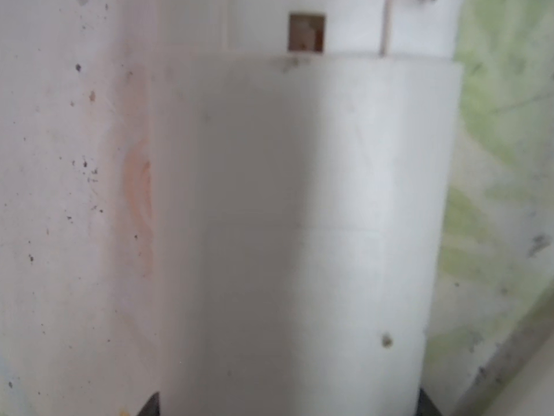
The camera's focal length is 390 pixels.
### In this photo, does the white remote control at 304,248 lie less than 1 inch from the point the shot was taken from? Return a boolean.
False

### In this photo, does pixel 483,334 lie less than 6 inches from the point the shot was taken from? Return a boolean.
True

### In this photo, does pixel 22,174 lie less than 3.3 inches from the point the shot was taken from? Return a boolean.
False

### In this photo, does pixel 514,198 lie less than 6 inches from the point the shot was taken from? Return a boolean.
True

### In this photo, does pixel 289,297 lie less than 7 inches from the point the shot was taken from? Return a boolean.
True

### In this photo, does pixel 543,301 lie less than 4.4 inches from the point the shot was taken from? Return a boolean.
True

